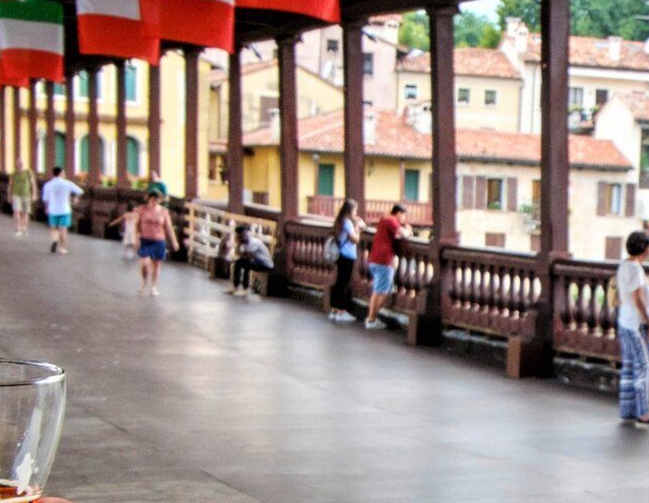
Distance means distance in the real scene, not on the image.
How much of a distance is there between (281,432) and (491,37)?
62.5m

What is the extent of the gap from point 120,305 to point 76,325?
5.86 feet

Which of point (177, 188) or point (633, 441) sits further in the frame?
point (177, 188)

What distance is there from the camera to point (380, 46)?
58026 mm

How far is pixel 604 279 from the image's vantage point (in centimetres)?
1012

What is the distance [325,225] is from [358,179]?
3.72 ft

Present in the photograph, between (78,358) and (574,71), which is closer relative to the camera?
(78,358)

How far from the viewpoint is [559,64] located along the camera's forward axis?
10.7 m

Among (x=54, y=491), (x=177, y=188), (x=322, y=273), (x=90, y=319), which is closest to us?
(x=54, y=491)

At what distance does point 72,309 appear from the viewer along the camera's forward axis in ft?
41.2

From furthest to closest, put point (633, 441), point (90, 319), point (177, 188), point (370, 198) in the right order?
point (370, 198)
point (177, 188)
point (90, 319)
point (633, 441)

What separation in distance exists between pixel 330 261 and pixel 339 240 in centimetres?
121

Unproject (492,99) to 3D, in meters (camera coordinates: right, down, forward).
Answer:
(8.11, -7.43, 54.33)

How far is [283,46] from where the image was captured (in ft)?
51.8

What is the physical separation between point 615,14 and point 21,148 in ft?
99.1

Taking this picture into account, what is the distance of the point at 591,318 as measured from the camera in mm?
10198

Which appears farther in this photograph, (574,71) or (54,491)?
(574,71)

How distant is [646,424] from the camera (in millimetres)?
8142

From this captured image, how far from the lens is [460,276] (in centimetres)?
1209

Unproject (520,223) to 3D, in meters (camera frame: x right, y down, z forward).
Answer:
(8.37, -1.22, 47.98)

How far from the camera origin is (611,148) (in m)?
46.6

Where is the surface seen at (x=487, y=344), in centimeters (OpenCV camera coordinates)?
(166, 96, 1143)

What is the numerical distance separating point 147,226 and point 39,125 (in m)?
32.6
